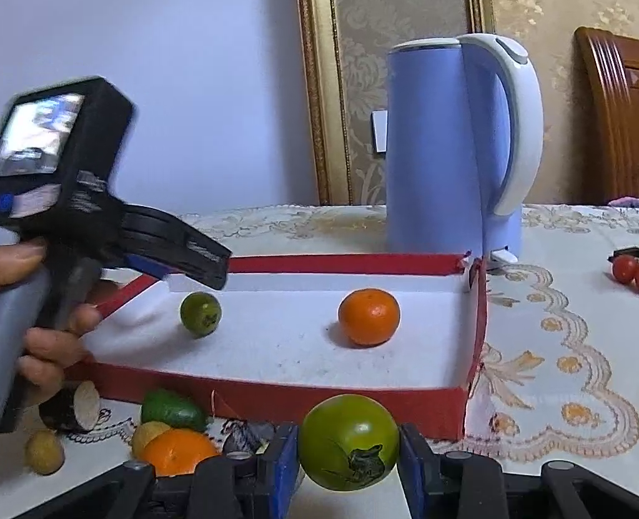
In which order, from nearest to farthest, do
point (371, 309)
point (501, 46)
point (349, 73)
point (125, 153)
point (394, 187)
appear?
point (371, 309) → point (501, 46) → point (394, 187) → point (349, 73) → point (125, 153)

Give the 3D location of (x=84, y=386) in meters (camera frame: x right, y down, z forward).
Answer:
(-0.157, 0.079, 0.273)

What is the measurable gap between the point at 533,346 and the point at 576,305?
3.38 inches

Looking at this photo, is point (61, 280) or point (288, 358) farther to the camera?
point (288, 358)

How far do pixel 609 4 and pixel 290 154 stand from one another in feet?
2.95

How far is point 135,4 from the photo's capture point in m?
0.97

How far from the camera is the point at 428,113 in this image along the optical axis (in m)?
0.42

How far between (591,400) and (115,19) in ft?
3.99

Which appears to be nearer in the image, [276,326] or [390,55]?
[276,326]

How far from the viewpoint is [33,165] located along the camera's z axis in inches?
7.80

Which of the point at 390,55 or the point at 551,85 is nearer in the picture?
the point at 390,55

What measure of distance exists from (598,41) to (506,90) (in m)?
0.80

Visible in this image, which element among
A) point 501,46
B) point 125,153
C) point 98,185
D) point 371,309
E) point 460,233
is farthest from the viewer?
point 125,153

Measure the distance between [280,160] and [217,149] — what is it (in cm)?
15.4

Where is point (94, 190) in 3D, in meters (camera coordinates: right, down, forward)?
(-0.109, -0.036, 0.208)

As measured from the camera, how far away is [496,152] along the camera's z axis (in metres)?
0.41

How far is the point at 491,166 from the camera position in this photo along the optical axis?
0.41 m

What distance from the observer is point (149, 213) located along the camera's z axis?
23.7 cm

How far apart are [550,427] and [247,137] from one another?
38.10 inches

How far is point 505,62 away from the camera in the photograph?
34.5 cm

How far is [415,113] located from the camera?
0.43 meters

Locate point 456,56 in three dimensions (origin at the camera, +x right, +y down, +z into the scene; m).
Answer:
(0.123, -0.192, 0.393)

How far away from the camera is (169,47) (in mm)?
1003
